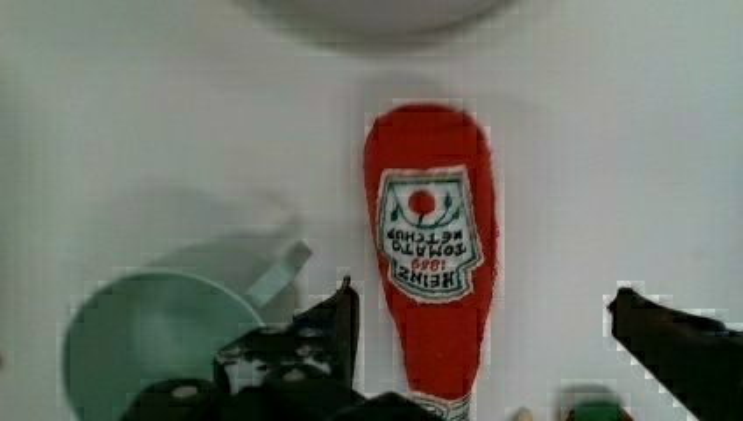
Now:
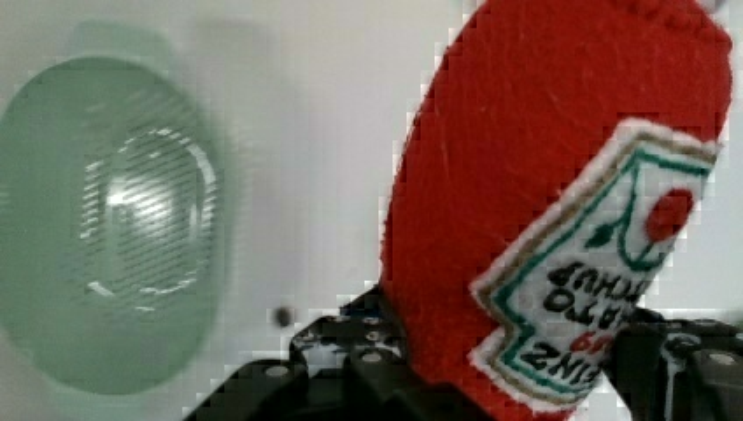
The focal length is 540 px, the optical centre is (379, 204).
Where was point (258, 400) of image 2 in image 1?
on the gripper
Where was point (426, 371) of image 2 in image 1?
moved
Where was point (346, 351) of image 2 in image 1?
on the gripper
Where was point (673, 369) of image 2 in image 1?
on the gripper
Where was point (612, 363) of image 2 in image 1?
on the gripper
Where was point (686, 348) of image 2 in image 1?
on the gripper
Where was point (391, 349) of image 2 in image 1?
on the gripper
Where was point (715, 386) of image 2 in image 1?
on the gripper
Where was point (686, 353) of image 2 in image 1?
on the gripper
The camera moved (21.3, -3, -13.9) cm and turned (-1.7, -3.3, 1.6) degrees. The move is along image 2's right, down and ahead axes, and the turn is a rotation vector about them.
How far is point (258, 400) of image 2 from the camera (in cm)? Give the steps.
Same point in image 1: it moves with the camera, so can't triangulate
Estimated depth ≈ 9.4 cm
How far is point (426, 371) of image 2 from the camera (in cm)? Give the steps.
Same point in image 1: it moved, so can't triangulate
Estimated depth ≈ 13.1 cm
